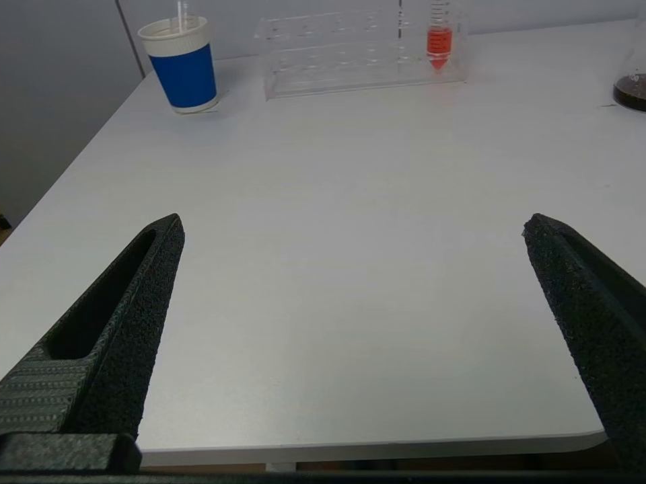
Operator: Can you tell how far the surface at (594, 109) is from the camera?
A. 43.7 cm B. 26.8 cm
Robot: A. 43.7 cm
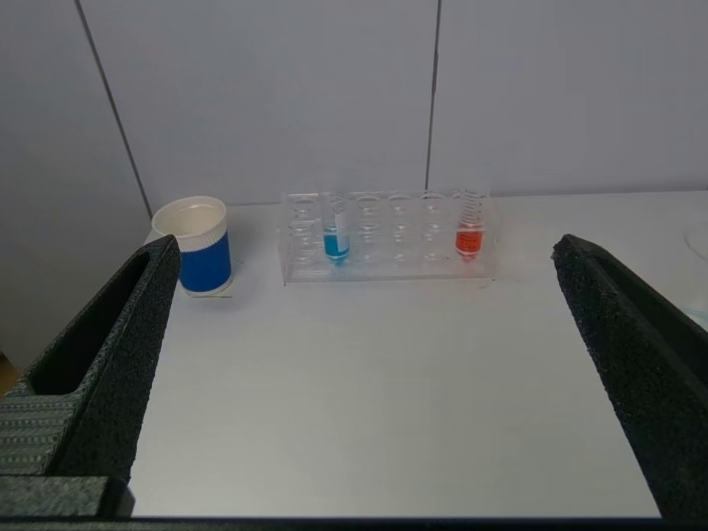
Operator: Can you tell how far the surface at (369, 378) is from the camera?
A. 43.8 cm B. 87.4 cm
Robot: A. 43.8 cm
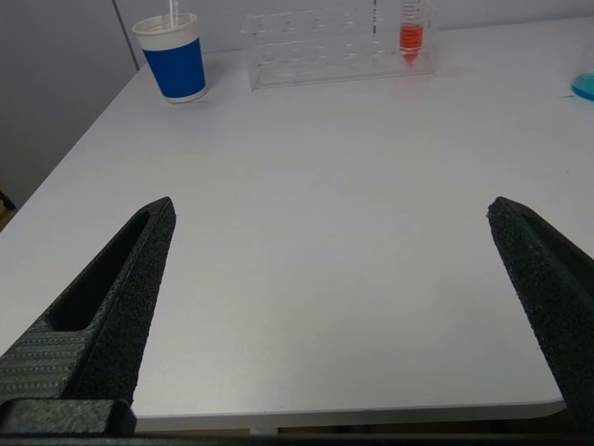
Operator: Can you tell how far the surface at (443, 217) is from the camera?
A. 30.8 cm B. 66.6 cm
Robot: A. 30.8 cm
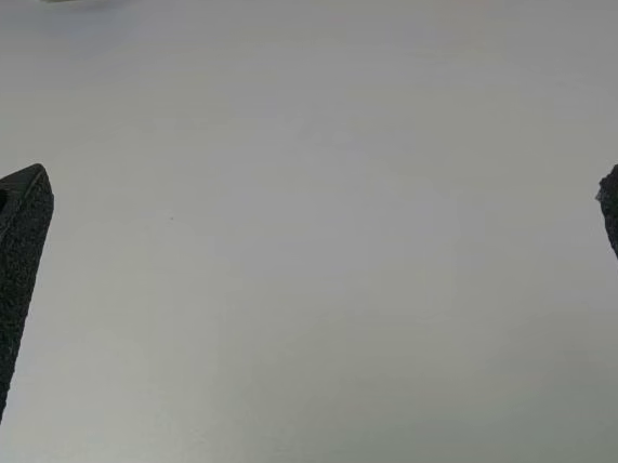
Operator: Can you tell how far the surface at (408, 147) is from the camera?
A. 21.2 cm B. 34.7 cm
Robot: B. 34.7 cm
